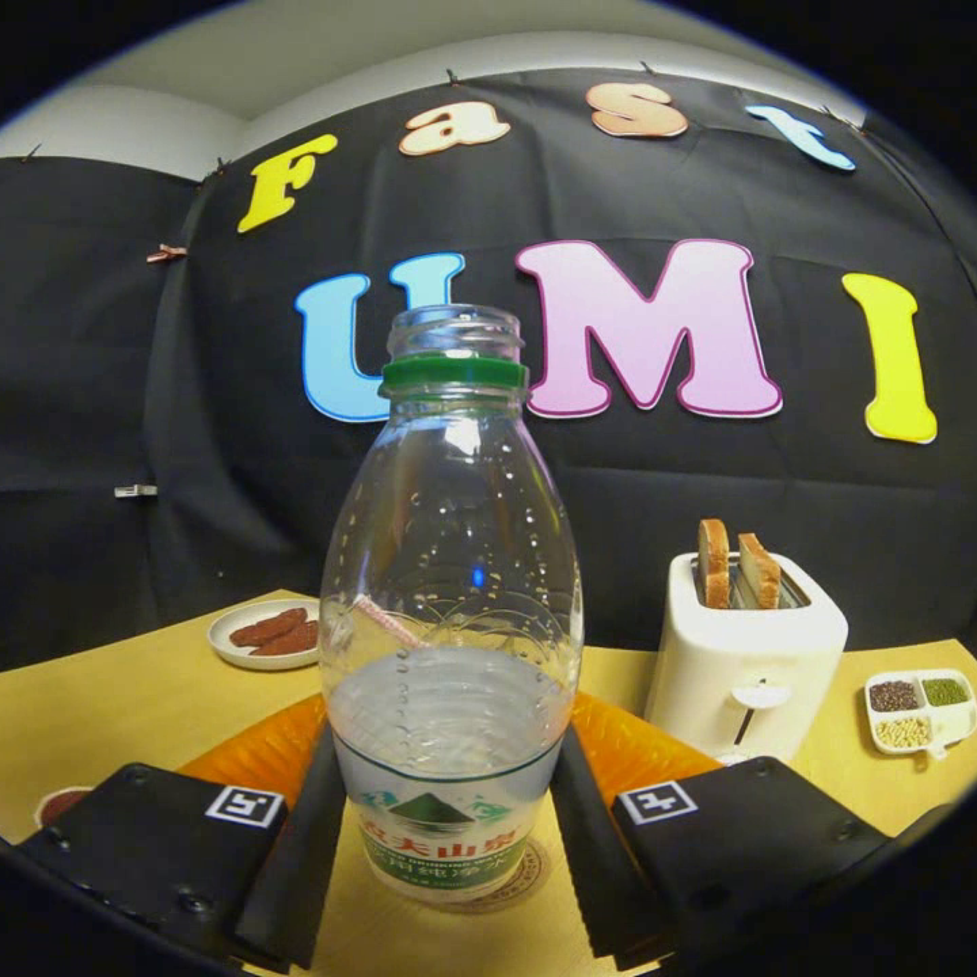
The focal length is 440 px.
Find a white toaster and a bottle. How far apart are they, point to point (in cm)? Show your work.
White toaster: at (744, 660), depth ≈ 19.0 cm
Bottle: at (448, 588), depth ≈ 8.6 cm
Gap in the image plane ≈ 17.8 cm
Depth gap = 19.0 - 8.6 = 10.4 cm
Distance = sqrt(gap in the image plane^2 + depth gap^2) = sqrt(17.8^2 + 10.4^2) = 20.6 cm
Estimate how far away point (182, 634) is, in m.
0.563
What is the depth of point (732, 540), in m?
0.477
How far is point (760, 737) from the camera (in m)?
0.186
